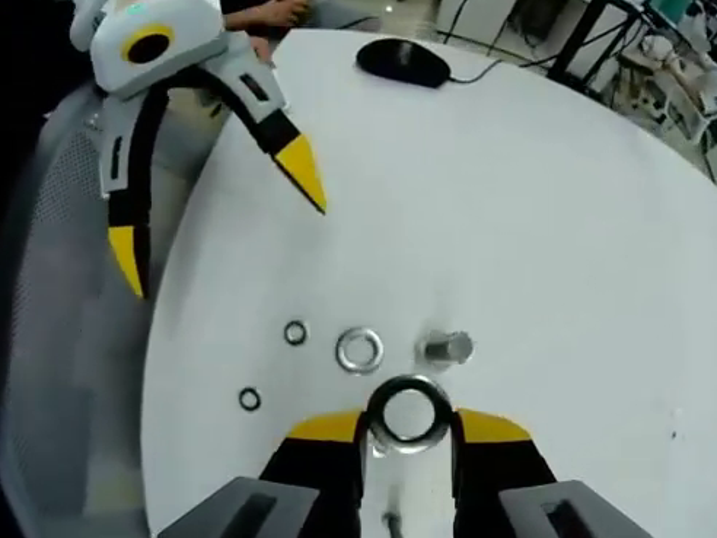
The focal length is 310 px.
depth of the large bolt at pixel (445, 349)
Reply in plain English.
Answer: Relative to the camera, the large bolt at pixel (445, 349) sits at a depth of 168 millimeters.
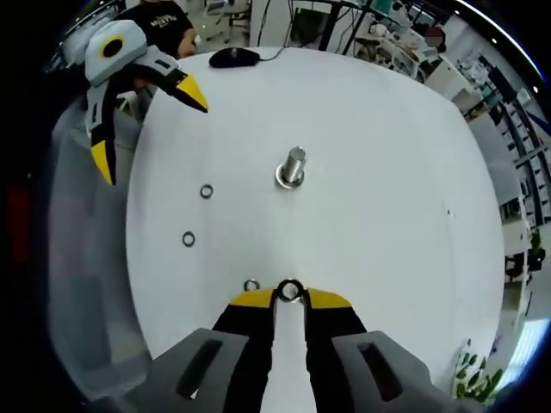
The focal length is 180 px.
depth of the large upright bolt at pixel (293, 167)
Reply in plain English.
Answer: Relative to the camera, the large upright bolt at pixel (293, 167) sits at a depth of 186 millimeters.
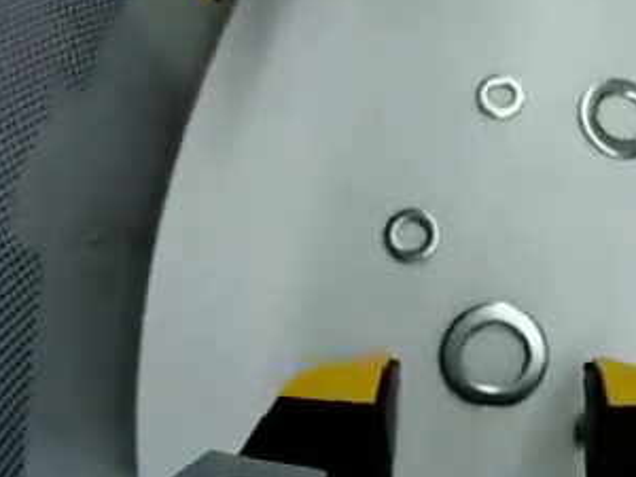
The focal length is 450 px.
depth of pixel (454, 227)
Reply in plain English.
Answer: Relative to the camera, pixel (454, 227) sits at a depth of 151 millimeters.
